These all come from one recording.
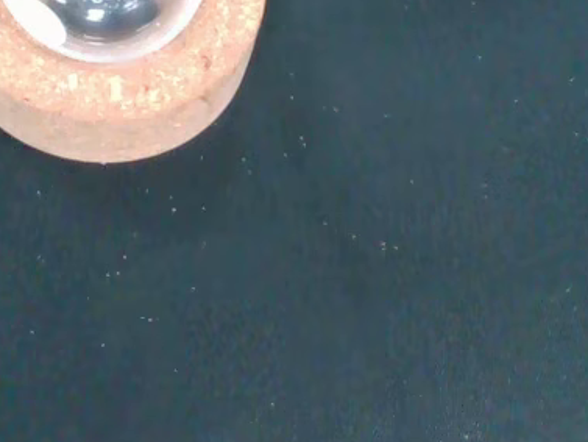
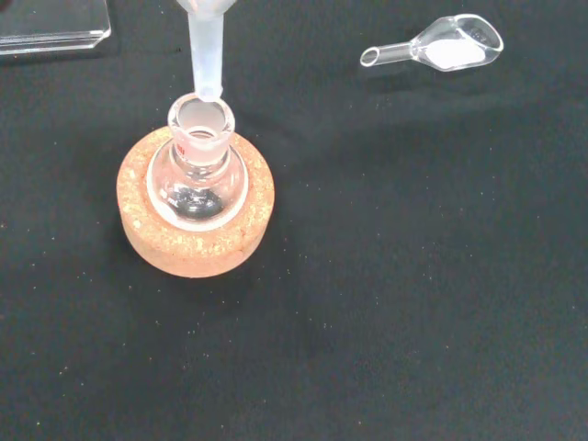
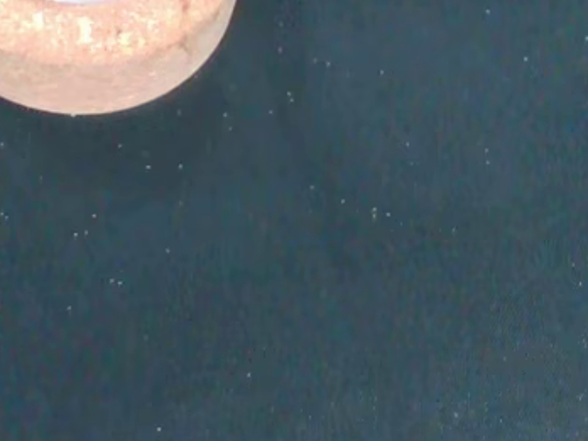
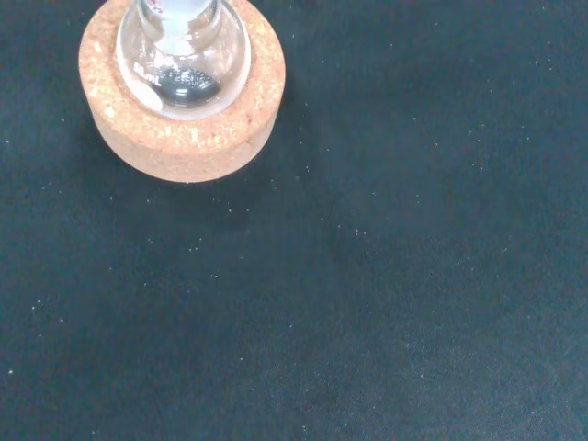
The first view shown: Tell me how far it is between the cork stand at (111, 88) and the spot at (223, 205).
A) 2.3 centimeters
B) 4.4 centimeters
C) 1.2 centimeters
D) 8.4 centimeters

B

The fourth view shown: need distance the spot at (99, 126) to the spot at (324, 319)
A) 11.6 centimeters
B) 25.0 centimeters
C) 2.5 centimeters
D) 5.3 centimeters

A

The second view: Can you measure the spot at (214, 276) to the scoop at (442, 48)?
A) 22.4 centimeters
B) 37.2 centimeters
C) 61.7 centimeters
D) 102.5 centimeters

A

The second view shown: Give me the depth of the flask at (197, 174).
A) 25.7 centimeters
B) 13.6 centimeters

A

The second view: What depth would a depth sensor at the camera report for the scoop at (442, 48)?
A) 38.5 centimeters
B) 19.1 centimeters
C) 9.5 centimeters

A

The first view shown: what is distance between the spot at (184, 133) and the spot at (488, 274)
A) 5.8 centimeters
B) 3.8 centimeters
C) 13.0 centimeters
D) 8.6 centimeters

D

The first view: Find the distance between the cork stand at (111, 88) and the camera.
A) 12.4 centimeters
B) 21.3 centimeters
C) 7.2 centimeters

B

